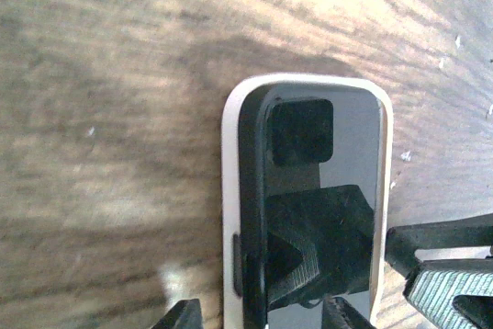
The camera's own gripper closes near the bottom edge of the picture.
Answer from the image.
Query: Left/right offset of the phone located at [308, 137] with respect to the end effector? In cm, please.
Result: That's 1.2 cm right.
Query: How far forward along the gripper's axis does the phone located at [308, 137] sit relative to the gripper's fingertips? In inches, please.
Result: Approximately 0.8 in.
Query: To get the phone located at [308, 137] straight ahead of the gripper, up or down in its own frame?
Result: The gripper should go up.
